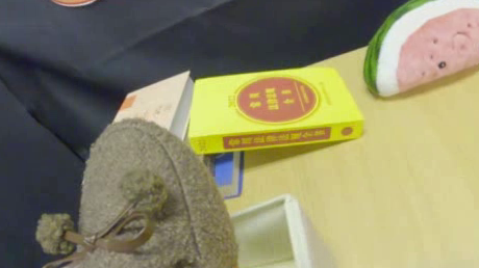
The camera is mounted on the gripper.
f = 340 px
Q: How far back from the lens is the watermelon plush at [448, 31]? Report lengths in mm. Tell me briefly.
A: Along the camera's viewing axis, the watermelon plush at [448, 31] is 446mm out.
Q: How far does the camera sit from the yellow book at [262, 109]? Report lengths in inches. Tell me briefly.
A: The distance from the camera to the yellow book at [262, 109] is 20.8in.
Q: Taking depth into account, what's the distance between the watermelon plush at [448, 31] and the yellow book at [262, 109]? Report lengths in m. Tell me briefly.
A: The watermelon plush at [448, 31] and the yellow book at [262, 109] are 0.348m apart.
